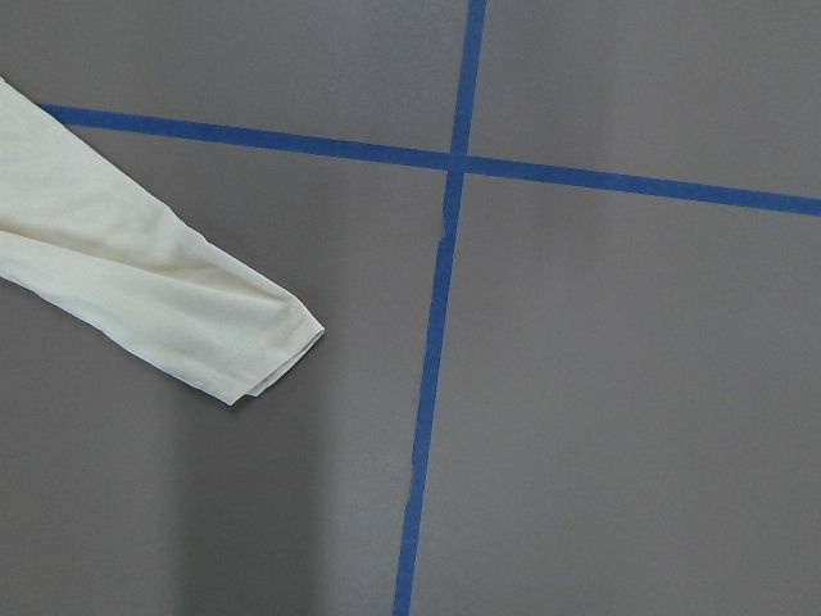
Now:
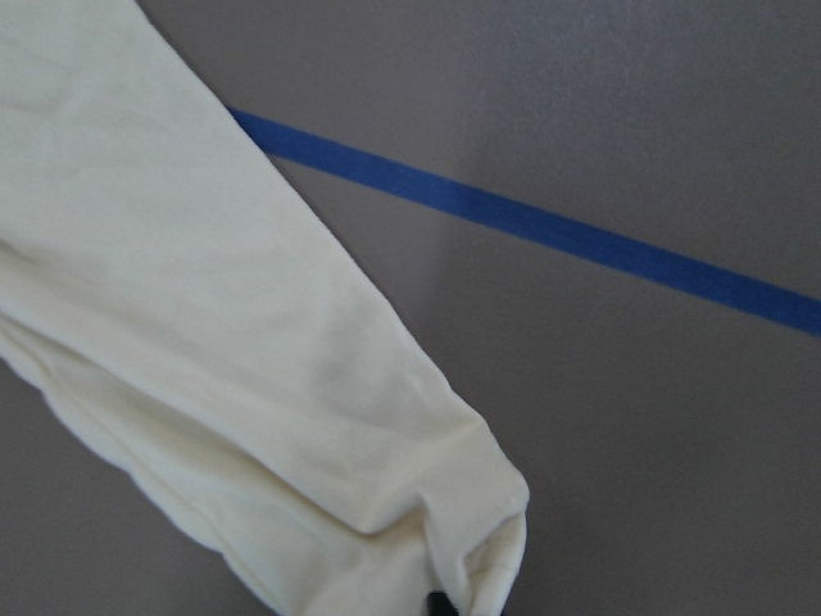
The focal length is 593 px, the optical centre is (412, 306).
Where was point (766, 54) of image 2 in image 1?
[336, 26]
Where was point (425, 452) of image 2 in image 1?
[208, 265]
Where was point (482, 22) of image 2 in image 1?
[189, 35]
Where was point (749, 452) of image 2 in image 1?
[371, 229]
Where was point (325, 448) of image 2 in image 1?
[156, 276]
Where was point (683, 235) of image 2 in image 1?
[315, 127]
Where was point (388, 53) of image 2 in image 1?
[142, 60]
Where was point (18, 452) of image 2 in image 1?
out of view
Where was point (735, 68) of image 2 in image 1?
[323, 36]
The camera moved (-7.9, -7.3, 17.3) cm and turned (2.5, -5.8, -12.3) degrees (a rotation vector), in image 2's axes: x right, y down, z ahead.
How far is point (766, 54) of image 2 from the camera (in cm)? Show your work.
In image 1: (336, 26)
Lens distortion: small
With the camera's turn undone = (336, 26) rotated by (-2.5, 5.8, 12.3) degrees = (454, 54)
Shift in x = 454 - 766 = -312 px
Pixels from centre = 454 - 412 = 42 px
Depth = (focal length × move right - pixels from centre × move ahead) / shift = (593 × (-7.9) - 42 × 17.3) / (-312) = (-4684.7 - 726.6) / (-312) = -5411.3 / (-312) = 17.3 cm
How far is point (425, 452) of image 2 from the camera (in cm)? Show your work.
In image 1: (208, 265)
Lens distortion: small
With the camera's turn undone = (208, 265) rotated by (-2.5, 5.8, 12.3) degrees = (283, 257)
Shift in y = 257 - 452 = -195 px
Pixels from centre = 257 - 306 = -49 px
Depth = (focal length × move down - pixels from centre × move ahead) / shift = (593 × (-7.3) - (-49) × 17.3) / (-195) = (-4328.9 - (-847.7)) / (-195) = -3481.2 / (-195) = 17.9 cm
